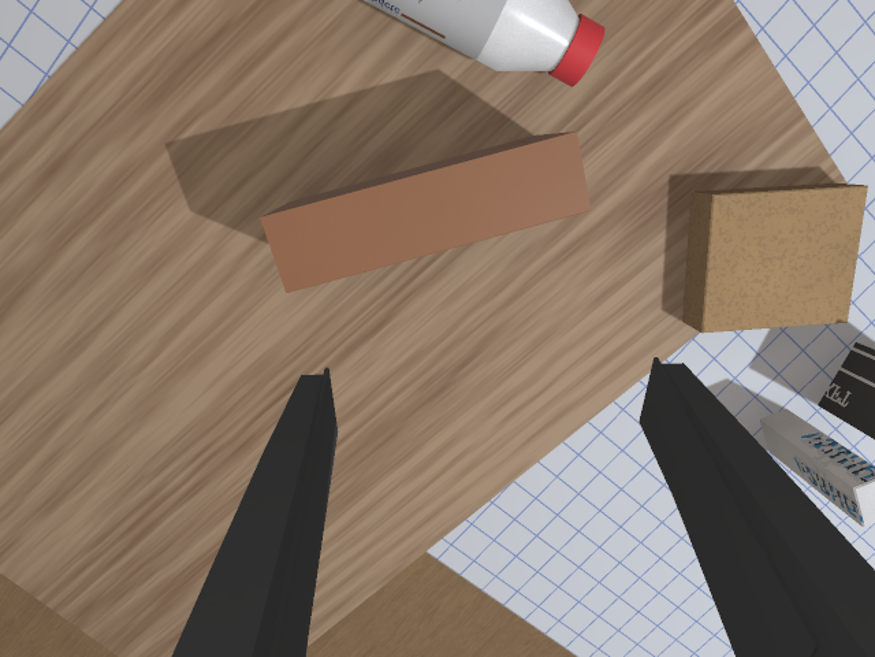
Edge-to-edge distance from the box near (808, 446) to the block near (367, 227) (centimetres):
20.5
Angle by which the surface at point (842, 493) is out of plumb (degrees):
0
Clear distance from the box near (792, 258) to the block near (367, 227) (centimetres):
8.4
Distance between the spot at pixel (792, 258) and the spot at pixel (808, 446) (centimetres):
11.1
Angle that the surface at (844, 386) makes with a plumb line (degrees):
0
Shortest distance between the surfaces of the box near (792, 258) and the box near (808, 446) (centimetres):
6.4
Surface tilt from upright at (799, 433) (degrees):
0
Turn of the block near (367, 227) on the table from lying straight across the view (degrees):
15
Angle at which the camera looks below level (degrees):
73
